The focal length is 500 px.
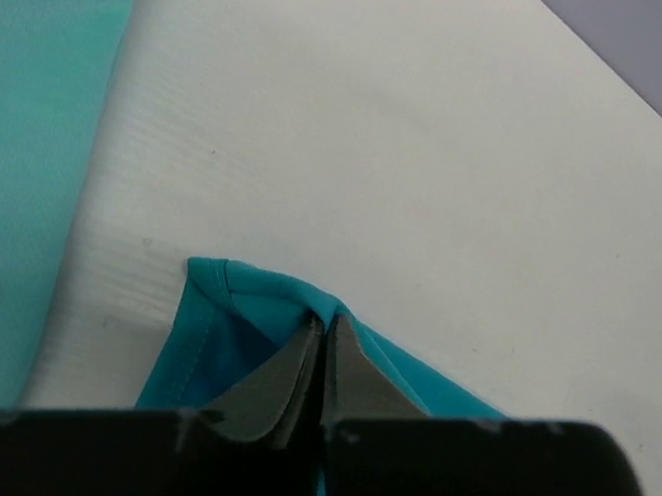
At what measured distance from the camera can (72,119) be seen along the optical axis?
14.3 centimetres

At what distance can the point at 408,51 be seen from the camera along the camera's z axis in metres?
0.24

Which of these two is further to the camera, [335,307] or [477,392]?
[477,392]

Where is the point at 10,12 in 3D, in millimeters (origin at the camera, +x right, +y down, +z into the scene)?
(-82, -61, 132)

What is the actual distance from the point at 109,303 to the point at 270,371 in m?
0.09

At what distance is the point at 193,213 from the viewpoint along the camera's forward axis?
0.18 m

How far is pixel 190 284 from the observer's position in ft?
0.58

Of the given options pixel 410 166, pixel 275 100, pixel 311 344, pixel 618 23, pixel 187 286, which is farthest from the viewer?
pixel 618 23

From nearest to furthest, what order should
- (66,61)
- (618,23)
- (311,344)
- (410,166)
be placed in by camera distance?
(311,344)
(66,61)
(410,166)
(618,23)

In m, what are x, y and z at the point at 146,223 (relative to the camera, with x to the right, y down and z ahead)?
(-0.063, -0.008, 0.174)

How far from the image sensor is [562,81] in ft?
0.95

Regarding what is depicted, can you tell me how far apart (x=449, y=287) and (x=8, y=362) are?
17.4cm

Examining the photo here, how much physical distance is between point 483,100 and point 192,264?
0.17m

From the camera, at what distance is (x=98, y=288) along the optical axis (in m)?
0.17

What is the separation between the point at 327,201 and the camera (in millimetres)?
208

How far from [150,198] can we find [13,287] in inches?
2.19

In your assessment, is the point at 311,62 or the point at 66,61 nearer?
the point at 66,61

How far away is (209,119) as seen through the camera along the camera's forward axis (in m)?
0.19

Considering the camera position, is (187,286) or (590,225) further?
(590,225)

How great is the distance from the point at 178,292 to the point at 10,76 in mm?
80

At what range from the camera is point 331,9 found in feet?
0.72

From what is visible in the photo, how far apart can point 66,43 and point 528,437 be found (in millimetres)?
156

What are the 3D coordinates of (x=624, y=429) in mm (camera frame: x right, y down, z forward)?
(175, 108, 285)
